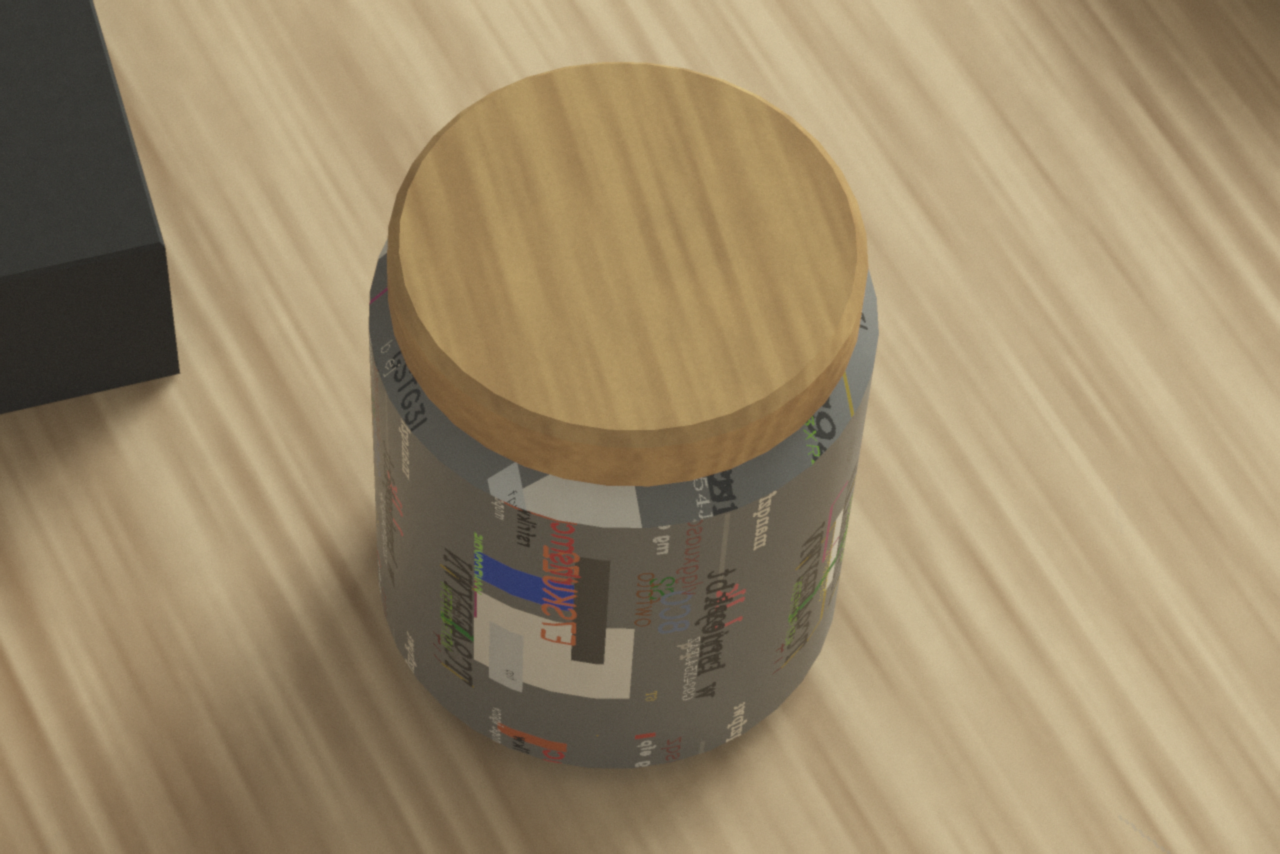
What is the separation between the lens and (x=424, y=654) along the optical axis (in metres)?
0.642

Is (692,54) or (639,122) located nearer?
(639,122)

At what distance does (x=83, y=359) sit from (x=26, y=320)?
0.061ft

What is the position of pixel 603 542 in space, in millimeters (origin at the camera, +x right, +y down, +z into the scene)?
(-6, 19, 581)

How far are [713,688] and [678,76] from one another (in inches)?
4.21

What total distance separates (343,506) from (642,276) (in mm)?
120

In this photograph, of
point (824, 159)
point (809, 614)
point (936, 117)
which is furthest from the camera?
point (936, 117)

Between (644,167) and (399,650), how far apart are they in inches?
4.45

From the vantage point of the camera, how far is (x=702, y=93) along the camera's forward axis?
602 millimetres

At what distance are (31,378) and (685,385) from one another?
0.543ft

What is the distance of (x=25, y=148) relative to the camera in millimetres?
671

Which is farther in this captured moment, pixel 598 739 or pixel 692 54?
pixel 692 54

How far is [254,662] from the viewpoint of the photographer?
0.660 meters

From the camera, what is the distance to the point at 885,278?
714 mm

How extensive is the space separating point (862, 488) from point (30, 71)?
0.577ft

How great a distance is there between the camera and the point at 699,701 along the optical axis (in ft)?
2.066

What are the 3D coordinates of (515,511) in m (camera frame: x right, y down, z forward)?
(-0.020, 0.014, 0.580)

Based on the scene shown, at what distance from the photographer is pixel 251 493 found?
2.232ft

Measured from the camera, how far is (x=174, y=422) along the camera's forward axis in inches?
27.11

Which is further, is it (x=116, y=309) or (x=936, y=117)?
(x=936, y=117)

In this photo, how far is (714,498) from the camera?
0.579 meters

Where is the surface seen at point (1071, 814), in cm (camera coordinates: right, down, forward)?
(7.8, 7.0, 64.9)

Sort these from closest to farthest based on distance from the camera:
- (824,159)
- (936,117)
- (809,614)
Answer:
(824,159), (809,614), (936,117)
